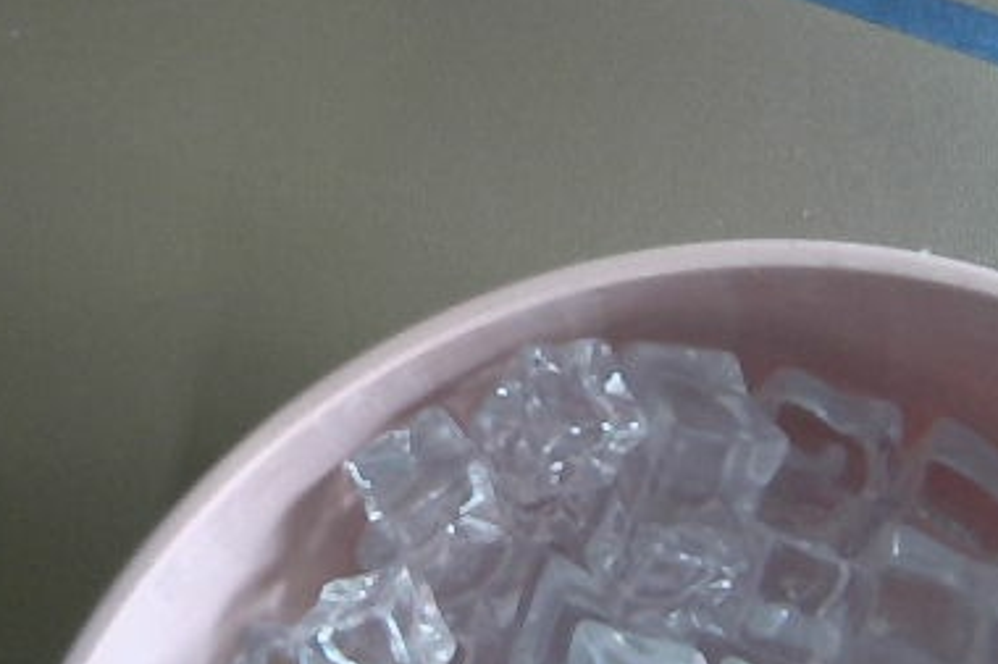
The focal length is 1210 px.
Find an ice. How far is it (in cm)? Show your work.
Location: (828, 492)
Edges: (793, 531), (842, 393)
Size in the image = sqrt((842 - 793)^2 + (531 - 393)^2) = 146 px
Actual size: about 2.5 cm
Depth = focal length * actual size / size in the image = 1210 * 2.5 / 146 = 20.7 cm
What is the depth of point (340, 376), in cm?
15.2
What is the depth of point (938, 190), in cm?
25.3
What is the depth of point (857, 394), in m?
0.206
